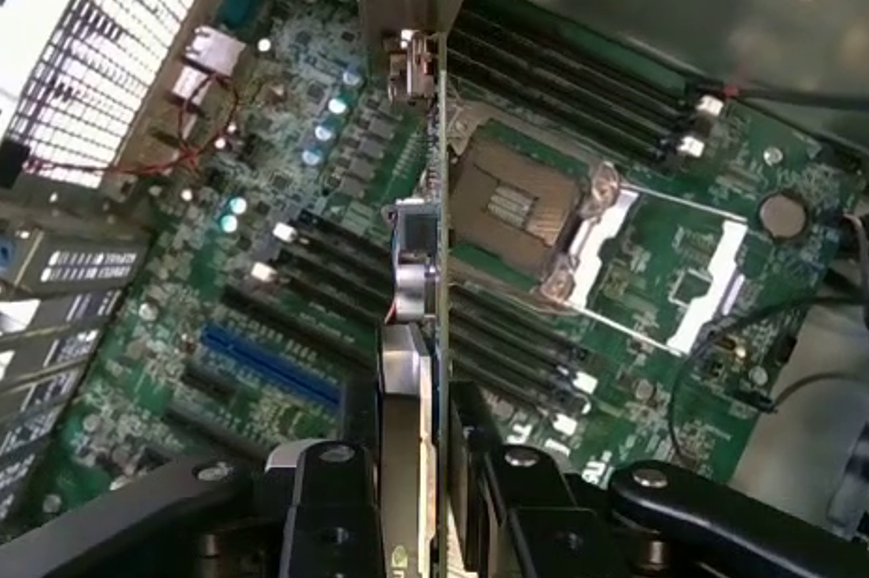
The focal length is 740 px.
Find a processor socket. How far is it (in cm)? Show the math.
Pixel: (513, 205)
Edges: (489, 252), (533, 161)
Size in the image = √((533 − 489)² + (252 − 161)²) = 101 px
Physical size ≈ 4.7 cm
Depth = focal length × physical size / size in the image = 740 × 4.7 / 101 = 34.4 cm
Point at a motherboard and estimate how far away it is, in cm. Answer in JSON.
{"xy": [633, 207], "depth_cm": 33.0}
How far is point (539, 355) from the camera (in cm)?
33.3
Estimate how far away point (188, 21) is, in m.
0.322
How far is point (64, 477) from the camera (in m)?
0.347
